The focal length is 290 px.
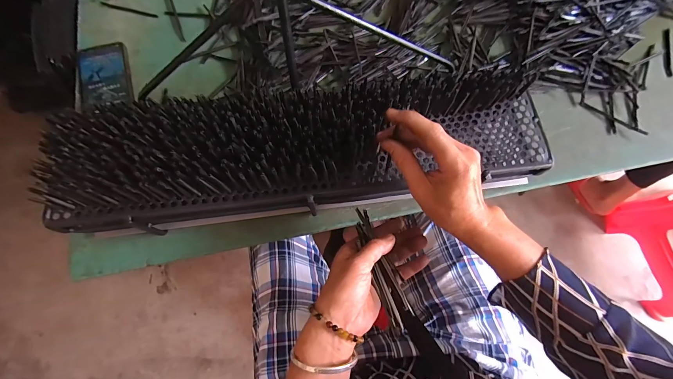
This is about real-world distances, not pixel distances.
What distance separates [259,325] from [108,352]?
31.27 inches

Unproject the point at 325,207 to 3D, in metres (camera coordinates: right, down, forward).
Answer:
(-0.016, 0.026, 0.430)

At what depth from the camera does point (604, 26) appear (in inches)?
19.08

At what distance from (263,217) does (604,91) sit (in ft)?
1.964

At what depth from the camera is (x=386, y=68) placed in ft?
1.587

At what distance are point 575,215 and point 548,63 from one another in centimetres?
81.3

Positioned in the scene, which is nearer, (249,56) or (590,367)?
(590,367)

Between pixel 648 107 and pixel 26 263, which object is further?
pixel 26 263

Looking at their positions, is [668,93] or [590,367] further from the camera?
[668,93]

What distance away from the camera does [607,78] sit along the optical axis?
0.498 m

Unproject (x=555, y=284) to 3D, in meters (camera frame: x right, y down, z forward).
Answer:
(0.197, 0.086, 0.265)

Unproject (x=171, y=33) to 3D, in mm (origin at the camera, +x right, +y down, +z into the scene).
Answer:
(-290, -274, 517)

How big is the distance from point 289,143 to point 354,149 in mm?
78

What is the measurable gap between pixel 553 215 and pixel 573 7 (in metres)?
0.793

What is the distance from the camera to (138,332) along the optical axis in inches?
36.84

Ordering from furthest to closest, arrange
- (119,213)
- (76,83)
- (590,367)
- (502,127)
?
1. (76,83)
2. (502,127)
3. (119,213)
4. (590,367)

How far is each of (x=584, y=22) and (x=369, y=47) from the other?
37.0 centimetres

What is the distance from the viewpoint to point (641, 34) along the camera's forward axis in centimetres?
51.7

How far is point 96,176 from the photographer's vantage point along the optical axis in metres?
0.310

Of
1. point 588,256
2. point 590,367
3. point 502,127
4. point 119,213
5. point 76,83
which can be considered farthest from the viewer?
point 588,256

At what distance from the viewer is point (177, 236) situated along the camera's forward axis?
41.5 centimetres

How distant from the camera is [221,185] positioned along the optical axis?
33.9 centimetres

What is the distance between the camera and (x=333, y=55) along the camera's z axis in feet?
1.615
